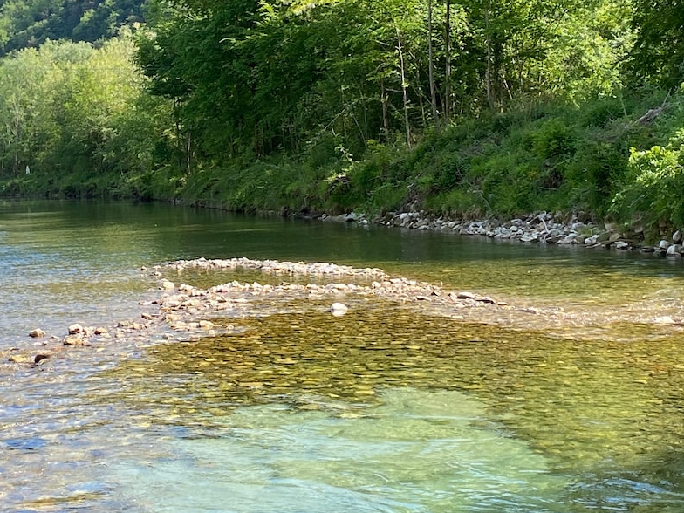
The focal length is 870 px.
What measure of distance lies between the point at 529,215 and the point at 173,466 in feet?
61.4

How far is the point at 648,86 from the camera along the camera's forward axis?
2471 centimetres

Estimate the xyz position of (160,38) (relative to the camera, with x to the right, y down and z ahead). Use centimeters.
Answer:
(-1111, -1329, 5235)

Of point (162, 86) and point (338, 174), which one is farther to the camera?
point (162, 86)

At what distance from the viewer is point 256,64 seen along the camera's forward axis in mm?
42479

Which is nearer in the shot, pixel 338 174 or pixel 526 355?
pixel 526 355

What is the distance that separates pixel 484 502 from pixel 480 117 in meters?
25.9

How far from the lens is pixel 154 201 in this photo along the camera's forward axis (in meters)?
59.8

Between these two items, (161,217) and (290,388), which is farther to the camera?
(161,217)

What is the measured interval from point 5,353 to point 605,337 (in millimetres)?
6890

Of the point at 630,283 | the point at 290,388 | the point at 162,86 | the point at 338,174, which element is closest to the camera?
the point at 290,388

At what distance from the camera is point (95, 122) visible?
7738 centimetres

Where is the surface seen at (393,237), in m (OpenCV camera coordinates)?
(1.42, -0.53, 24.42)

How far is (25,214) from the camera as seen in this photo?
49361 mm

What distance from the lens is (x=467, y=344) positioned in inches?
394

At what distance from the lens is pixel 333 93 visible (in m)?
37.1

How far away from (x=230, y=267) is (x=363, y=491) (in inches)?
489

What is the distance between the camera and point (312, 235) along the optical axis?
85.6 ft

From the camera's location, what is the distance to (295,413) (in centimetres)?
750

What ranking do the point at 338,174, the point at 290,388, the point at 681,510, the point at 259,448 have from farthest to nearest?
1. the point at 338,174
2. the point at 290,388
3. the point at 259,448
4. the point at 681,510

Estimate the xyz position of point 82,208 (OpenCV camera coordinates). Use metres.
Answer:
(-16.31, -2.98, 54.13)

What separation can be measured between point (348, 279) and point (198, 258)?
5466 mm

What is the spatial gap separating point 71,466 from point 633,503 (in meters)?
3.76
